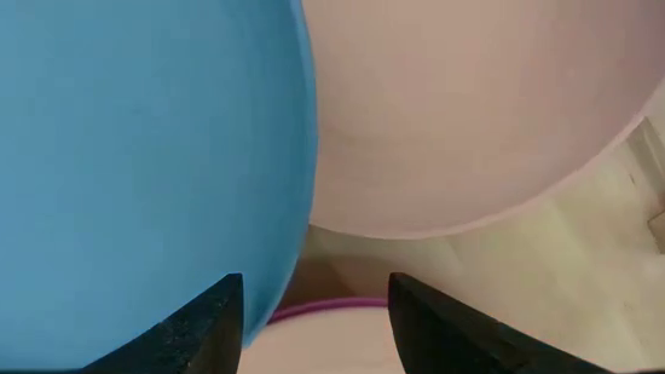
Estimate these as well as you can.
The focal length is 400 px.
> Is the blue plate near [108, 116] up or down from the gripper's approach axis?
up
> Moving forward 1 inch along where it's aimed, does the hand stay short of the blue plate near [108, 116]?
yes
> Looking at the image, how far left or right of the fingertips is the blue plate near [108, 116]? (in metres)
left by 0.076 metres
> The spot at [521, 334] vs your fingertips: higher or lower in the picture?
lower
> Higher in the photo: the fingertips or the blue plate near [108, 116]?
the blue plate near [108, 116]
